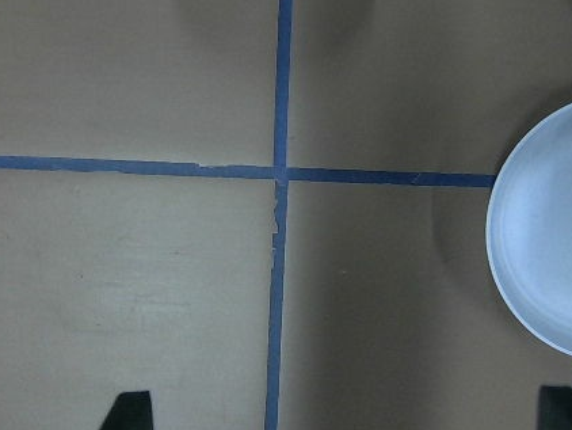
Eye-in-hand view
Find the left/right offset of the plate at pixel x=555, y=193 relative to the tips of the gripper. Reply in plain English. Around 188 millimeters to the right.
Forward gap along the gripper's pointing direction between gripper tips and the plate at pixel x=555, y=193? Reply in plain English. Roughly 321 millimeters.
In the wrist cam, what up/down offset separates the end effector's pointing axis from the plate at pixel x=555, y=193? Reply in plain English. Looks like 10 millimeters up.
